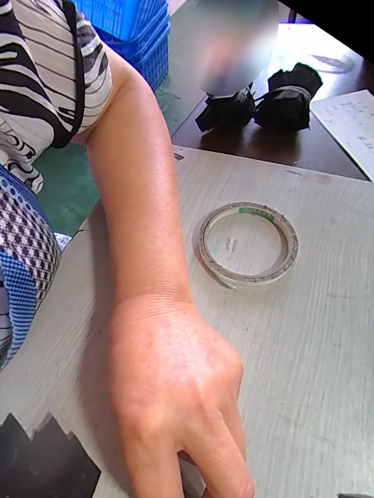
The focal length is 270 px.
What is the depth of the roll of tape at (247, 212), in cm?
25.7
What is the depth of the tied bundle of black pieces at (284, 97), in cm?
34.7
